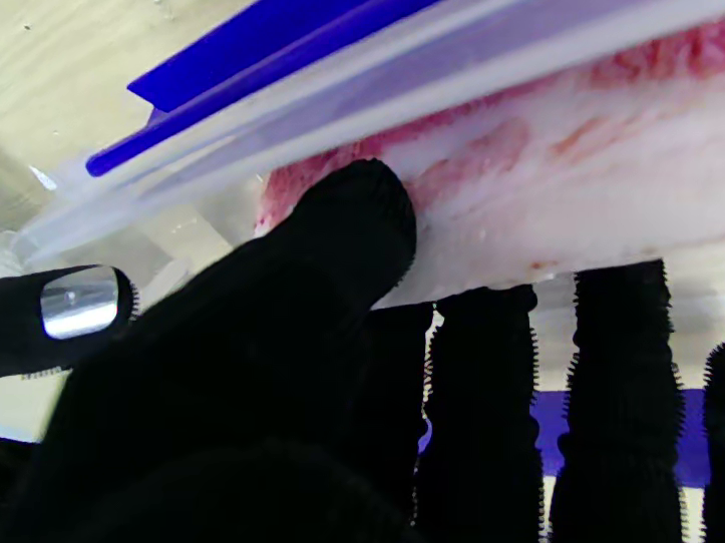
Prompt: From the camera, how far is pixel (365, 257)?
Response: ~3.2 in

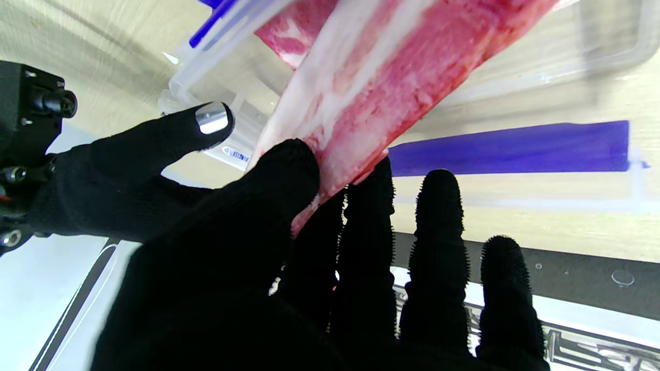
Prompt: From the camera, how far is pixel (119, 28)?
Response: ~8.4 in

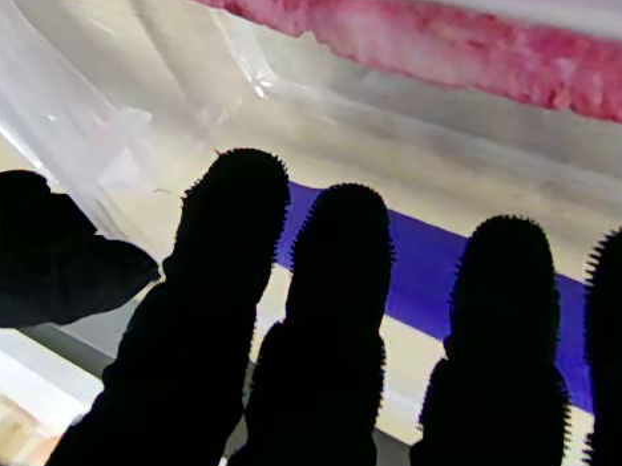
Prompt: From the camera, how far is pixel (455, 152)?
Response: ~7.7 in

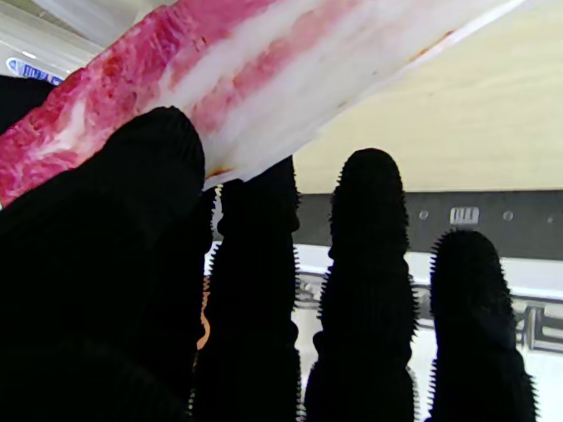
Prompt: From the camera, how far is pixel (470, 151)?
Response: ~16.8 in

